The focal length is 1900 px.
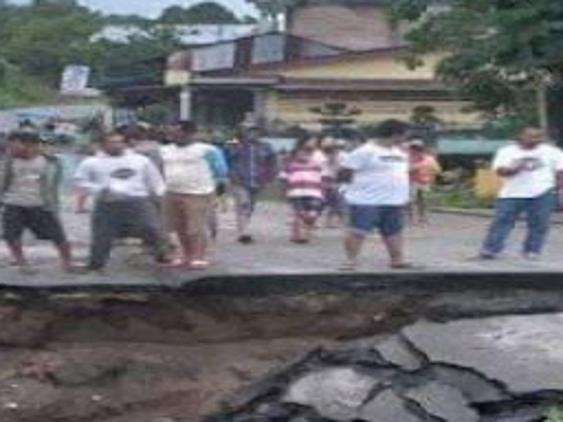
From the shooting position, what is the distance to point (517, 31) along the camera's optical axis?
27.6 m

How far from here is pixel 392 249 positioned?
14.3 metres

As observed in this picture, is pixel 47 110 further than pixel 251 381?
Yes

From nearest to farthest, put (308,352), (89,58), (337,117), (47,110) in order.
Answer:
(308,352)
(337,117)
(47,110)
(89,58)

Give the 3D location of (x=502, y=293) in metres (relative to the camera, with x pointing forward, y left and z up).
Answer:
(13.05, -1.52, -0.57)

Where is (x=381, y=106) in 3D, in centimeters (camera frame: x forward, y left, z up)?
(4562, -239, 249)

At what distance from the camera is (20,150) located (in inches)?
580

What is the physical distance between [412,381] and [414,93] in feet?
111

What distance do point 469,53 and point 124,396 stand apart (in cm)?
1614

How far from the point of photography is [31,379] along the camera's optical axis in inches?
515

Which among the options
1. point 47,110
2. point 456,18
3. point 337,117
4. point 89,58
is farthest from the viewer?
point 89,58

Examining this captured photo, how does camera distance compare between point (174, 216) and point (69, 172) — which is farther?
point (69, 172)

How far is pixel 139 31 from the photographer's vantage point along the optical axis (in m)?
79.1

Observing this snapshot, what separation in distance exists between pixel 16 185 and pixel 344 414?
4308 mm

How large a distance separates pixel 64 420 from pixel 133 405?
48 cm

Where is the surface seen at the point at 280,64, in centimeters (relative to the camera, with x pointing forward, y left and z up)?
(4642, 3, 355)

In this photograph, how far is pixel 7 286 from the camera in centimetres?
1334

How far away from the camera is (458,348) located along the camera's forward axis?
11.6m

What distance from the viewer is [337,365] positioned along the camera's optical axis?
11.9 meters

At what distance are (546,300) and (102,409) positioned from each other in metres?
3.12

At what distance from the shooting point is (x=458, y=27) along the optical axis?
2860 cm

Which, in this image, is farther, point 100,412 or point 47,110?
point 47,110

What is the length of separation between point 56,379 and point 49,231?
68.7 inches
